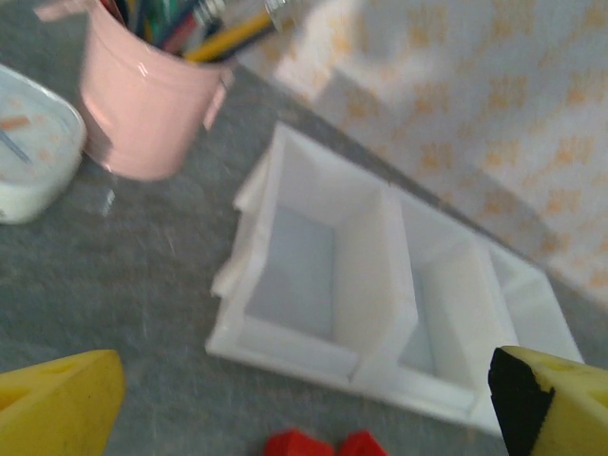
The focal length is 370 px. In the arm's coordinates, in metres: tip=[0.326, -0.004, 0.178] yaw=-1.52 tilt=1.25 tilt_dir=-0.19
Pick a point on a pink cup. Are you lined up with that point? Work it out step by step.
Pink cup: pixel (142, 104)
Spot straight below the gripper: below the picture
Gap right in the picture ≈ -0.068 m
Gap up in the picture ≈ 0.190 m
Picture right, in the arm's axes = (cos(yaw), sin(yaw)) = (cos(-1.52), sin(-1.52)) = (0.051, -0.999)
Picture up, in the arm's axes = (-sin(yaw), cos(yaw)) = (0.999, 0.051)
Move = gap right × picture right + gap up × picture up = -0.068 × (0.051, -0.999) + 0.190 × (0.999, 0.051) = (0.186, 0.078) m
Goal = tip + move = (0.326, -0.004) + (0.186, 0.078) = (0.512, 0.074) m
Distance to move = √(0.186² + 0.078²) = 0.202 m
Lined up (within 0.02 m)? 0.202 ≥ 0.02, so no
